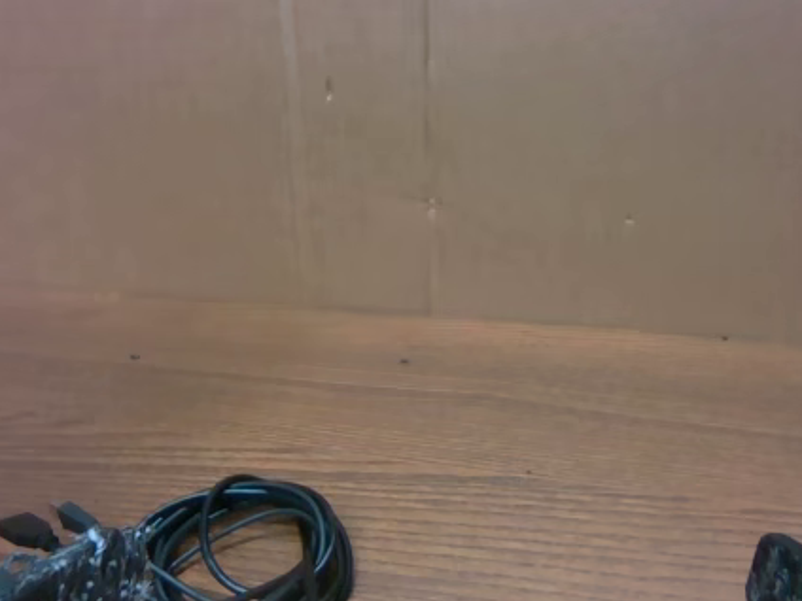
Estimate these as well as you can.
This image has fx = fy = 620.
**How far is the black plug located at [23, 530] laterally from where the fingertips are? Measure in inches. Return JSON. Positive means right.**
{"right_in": -10.1}

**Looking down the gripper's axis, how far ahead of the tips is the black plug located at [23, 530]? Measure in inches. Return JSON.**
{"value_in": 8.2}

